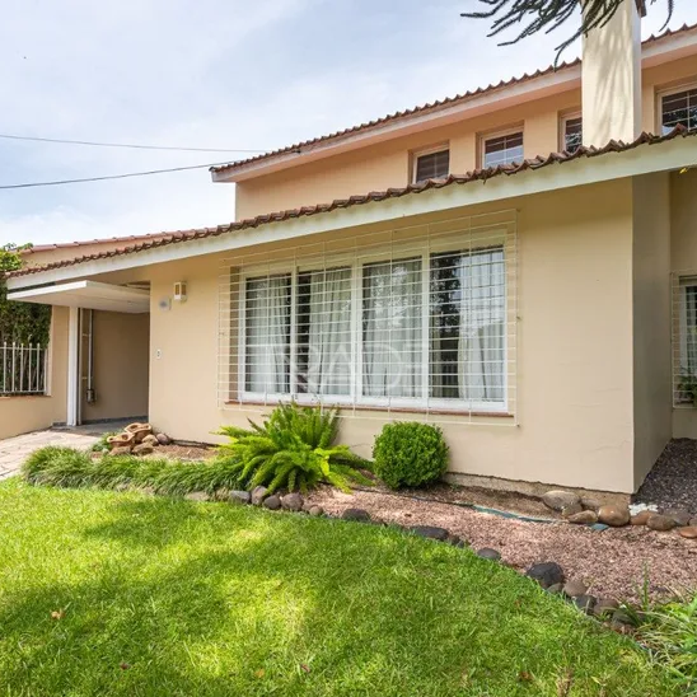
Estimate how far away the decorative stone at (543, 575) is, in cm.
421.9
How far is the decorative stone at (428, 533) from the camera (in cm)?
516.0
